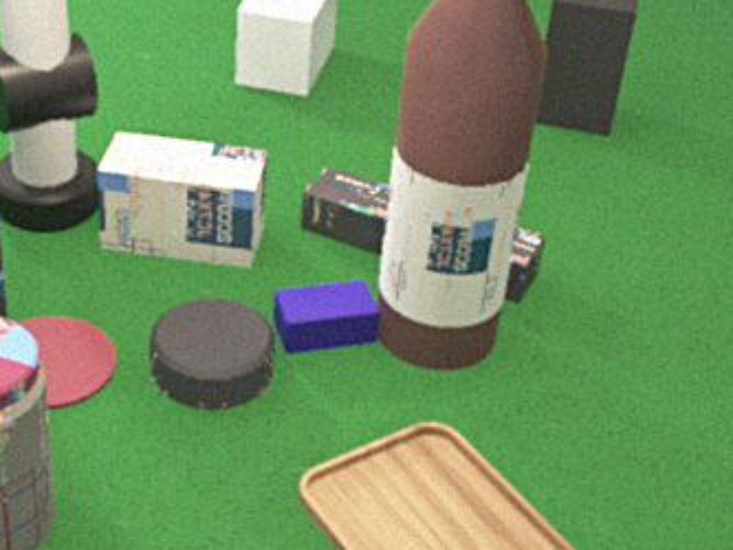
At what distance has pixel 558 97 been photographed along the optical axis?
4.011ft

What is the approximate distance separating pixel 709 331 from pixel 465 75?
0.32 meters

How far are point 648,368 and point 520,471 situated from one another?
150mm

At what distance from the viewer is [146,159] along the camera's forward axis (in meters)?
1.01

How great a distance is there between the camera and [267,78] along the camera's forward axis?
1246 millimetres

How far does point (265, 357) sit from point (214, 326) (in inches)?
1.74

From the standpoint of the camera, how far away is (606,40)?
3.874ft

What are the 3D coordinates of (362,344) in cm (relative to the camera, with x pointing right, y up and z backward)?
(-0.3, -4.9, -97.5)

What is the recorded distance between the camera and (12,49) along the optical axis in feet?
3.20

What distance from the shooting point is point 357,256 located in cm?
106.1

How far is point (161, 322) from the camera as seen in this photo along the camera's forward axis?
92.3cm

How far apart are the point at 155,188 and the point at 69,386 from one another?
0.17 m

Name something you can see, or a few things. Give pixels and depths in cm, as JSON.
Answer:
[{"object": "can", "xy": [212, 353], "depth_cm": 90.3}, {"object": "bottle", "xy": [461, 159], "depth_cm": 85.6}]

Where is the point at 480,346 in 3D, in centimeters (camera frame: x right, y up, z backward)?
(8.0, -5.0, -96.3)

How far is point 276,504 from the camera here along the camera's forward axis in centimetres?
84.8
